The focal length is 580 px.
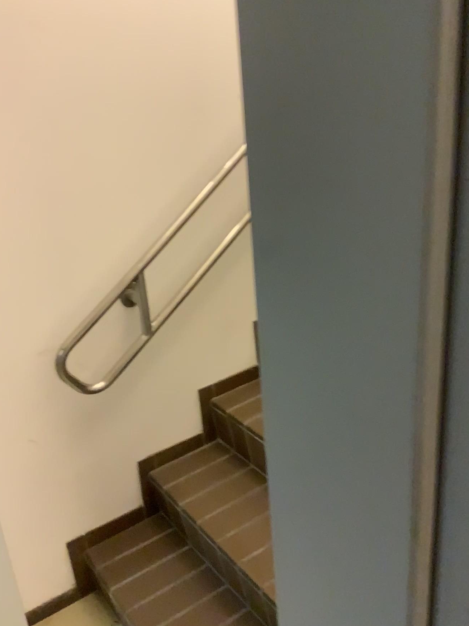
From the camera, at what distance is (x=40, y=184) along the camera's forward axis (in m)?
1.56

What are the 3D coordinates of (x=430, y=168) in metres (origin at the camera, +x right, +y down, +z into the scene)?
(0.13, -0.09, 0.36)

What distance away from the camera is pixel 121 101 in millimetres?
1633

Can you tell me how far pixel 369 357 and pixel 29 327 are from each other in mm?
1383

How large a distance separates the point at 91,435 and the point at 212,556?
0.54 meters

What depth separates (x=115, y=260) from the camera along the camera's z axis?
1761 mm

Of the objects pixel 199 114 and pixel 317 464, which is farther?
pixel 199 114

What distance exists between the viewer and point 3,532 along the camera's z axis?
1.75 metres

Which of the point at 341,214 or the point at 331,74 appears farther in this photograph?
the point at 341,214

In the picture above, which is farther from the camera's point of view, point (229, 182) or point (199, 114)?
point (229, 182)

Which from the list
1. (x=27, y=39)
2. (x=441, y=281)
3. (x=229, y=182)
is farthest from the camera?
(x=229, y=182)

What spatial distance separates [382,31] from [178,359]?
1.70 meters

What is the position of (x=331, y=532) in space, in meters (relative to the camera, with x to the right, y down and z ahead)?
(0.09, 0.21, 0.56)

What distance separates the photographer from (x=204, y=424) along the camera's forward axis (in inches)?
84.3

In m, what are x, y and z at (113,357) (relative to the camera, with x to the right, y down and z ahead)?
(-0.39, 0.14, 1.84)

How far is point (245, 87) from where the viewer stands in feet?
1.67

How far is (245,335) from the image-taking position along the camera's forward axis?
2.14m

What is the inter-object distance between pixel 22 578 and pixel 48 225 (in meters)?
1.12

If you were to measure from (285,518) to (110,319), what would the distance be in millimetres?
1280

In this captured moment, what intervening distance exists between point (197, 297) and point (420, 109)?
164cm

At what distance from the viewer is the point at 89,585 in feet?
6.51

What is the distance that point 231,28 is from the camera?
1.74m

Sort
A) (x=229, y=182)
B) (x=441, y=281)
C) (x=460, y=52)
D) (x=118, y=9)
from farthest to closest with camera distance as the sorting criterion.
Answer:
1. (x=229, y=182)
2. (x=118, y=9)
3. (x=441, y=281)
4. (x=460, y=52)
